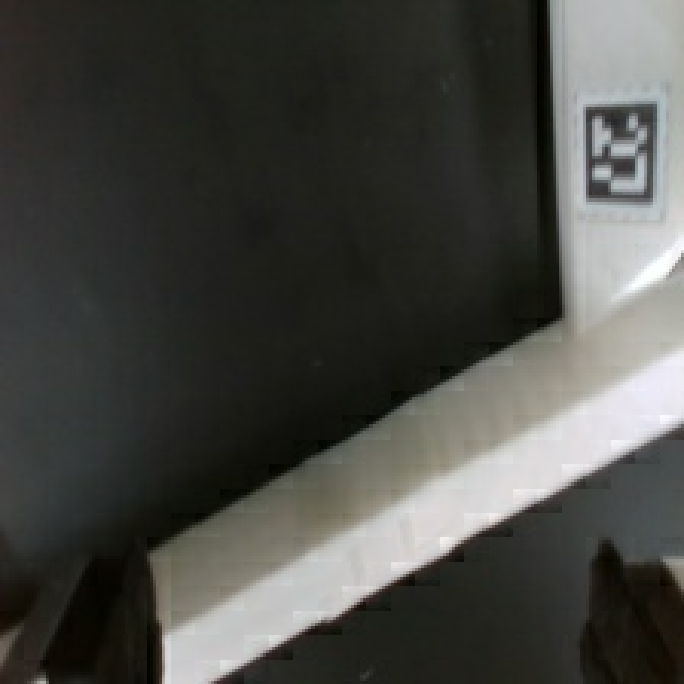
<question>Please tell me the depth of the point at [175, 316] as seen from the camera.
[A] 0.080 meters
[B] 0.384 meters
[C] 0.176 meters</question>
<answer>C</answer>
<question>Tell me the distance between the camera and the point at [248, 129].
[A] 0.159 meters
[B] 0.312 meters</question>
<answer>A</answer>
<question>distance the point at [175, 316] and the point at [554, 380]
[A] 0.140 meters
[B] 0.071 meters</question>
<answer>A</answer>
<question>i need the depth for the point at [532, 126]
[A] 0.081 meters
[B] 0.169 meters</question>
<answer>B</answer>
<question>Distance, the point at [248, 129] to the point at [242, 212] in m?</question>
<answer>0.017 meters.</answer>
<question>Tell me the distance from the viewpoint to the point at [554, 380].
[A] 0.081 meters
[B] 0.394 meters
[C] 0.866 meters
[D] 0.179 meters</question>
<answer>D</answer>
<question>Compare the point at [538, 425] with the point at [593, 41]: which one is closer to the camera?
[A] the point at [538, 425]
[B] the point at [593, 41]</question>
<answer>B</answer>
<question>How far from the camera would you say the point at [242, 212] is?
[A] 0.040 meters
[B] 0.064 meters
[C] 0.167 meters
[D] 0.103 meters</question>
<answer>C</answer>
